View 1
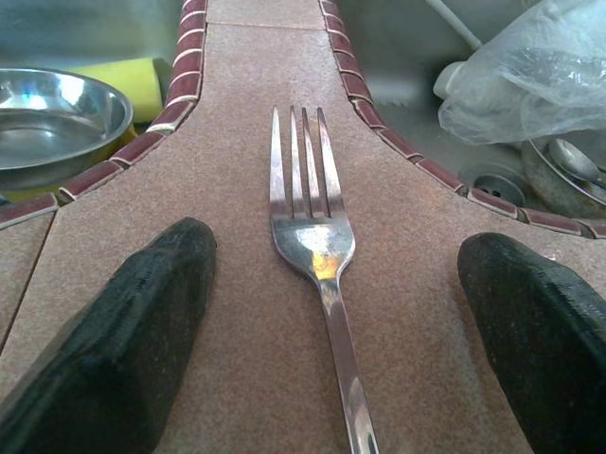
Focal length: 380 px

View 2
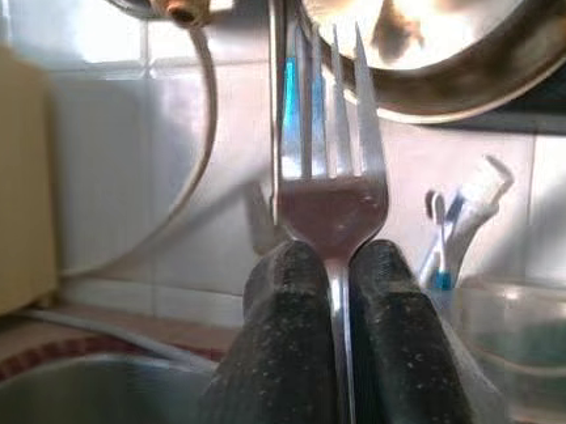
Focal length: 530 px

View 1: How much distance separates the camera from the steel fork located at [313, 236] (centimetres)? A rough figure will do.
11 cm
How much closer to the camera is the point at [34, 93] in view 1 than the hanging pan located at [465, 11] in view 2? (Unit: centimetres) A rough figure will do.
9 cm
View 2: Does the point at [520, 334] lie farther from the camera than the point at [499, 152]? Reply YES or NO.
NO
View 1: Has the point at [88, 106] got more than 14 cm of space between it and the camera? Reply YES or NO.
YES
